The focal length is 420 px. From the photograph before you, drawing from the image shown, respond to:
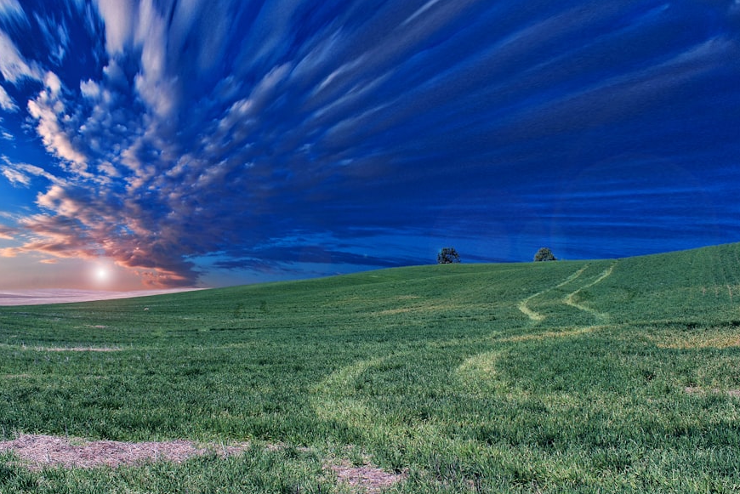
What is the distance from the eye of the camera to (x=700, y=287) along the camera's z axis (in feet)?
125

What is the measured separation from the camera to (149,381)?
12.4 metres

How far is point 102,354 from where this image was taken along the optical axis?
19481 millimetres

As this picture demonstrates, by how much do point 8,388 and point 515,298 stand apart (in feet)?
137

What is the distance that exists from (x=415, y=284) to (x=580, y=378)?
2166 inches

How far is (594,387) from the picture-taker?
10.0 m

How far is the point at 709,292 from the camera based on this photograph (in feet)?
117

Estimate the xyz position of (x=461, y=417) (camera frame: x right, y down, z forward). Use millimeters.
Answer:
(1706, 3195, 7840)

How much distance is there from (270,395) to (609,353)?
1074 centimetres

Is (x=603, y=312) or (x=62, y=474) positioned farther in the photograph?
(x=603, y=312)

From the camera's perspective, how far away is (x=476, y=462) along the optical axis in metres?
5.57

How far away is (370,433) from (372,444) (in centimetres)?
51

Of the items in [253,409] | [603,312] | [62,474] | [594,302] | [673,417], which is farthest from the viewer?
[594,302]

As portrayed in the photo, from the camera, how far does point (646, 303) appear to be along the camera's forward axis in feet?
109

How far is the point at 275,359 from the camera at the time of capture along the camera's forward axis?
53.9ft

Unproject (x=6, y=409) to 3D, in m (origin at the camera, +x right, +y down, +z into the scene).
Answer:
(-7.80, 3.51, 8.97)

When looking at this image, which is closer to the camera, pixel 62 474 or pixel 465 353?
pixel 62 474

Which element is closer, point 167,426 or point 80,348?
point 167,426

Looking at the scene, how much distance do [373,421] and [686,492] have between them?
473 cm

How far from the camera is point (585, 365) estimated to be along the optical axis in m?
12.1

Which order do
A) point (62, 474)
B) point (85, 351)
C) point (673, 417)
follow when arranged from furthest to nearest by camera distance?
point (85, 351) → point (673, 417) → point (62, 474)

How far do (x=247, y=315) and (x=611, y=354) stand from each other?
4040 cm

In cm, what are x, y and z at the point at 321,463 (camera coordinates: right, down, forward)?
(-68, 302, 579)
